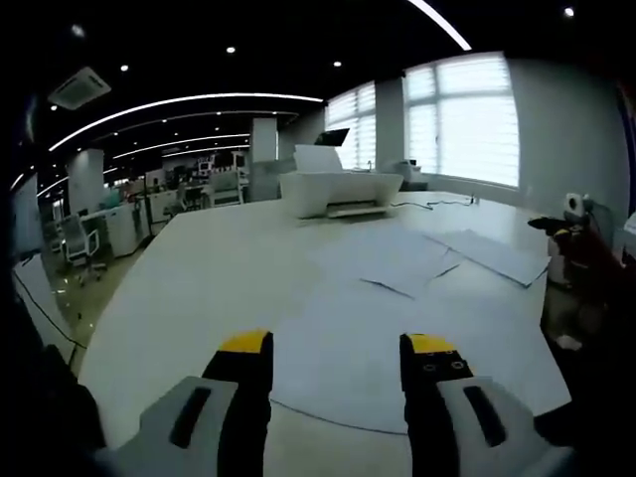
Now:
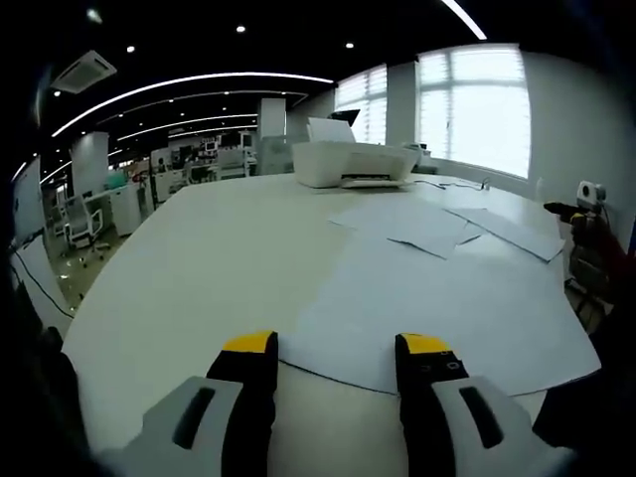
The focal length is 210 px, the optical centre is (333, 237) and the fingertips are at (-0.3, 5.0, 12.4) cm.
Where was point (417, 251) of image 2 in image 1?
[388, 291]
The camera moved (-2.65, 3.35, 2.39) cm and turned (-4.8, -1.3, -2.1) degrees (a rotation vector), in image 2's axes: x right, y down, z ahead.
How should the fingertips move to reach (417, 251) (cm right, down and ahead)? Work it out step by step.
Same point in image 1: (388, 291)
Lens distortion: small
Corrected for the turn = (388, 291) rotated by (4.8, 1.3, 2.1) degrees = (390, 275)
Parallax in x = 390 − 417 = -27 px
Pixels from centre = 390 − 333 = 57 px
Depth = (focal length × move right − pixels from centre × move ahead) ÷ parallax = (210 × (-2.65) − 57 × 2.39) ÷ (-27) = (-556.5 − 136.23) ÷ (-27) = -692.73 ÷ (-27) = 25.7 cm
Right of the camera ≈ 11.0 cm
Down from the camera ≈ 1.8 cm
From the fingertips = (right, down, depth) − fingertips = (11.0, 1.8, 25.7) − (-0.3, 5.0, 12.4) = (11.3, -3.2, 13.3) cm
Between the fingers? no
